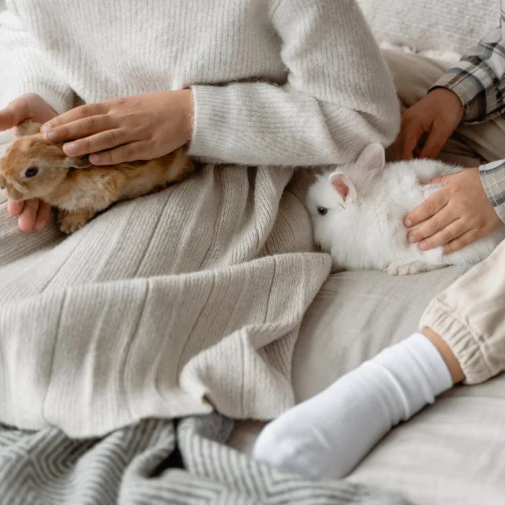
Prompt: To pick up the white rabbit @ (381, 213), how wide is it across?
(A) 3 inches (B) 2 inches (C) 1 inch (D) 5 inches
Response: D

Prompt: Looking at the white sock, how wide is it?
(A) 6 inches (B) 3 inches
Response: B

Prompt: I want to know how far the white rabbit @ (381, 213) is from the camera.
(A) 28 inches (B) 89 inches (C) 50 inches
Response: C

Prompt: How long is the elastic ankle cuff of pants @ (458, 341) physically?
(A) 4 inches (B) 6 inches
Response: A

